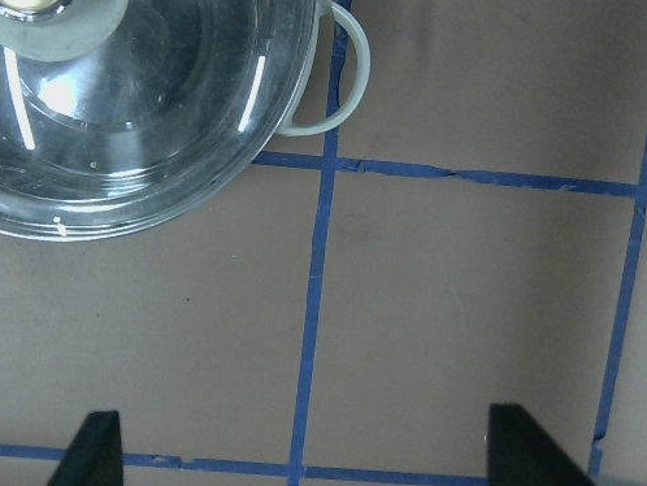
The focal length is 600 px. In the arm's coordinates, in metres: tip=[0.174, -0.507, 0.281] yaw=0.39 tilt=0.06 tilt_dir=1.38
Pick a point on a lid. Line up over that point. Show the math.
Lid: at (66, 30)
Where the gripper would land: (261, 257)
Offset right in the image: about -0.084 m
Offset up in the image: about 0.123 m
Image right, in the arm's axes = (cos(yaw), sin(yaw)) = (cos(0.39), sin(0.39)) = (0.925, 0.380)
Image up, in the arm's axes = (-sin(yaw), cos(yaw)) = (-0.380, 0.925)
Move = offset right * image right + offset up * image up = -0.084 * (0.925, 0.380) + 0.123 * (-0.380, 0.925) = (-0.124, 0.082) m
Goal = tip + move = (0.174, -0.507) + (-0.124, 0.082) = (0.050, -0.425) m
Length of the move = sqrt((-0.124)^2 + 0.082^2) = 0.149 m
Already lined up (within 0.02 m)? 0.149 >= 0.02, so no
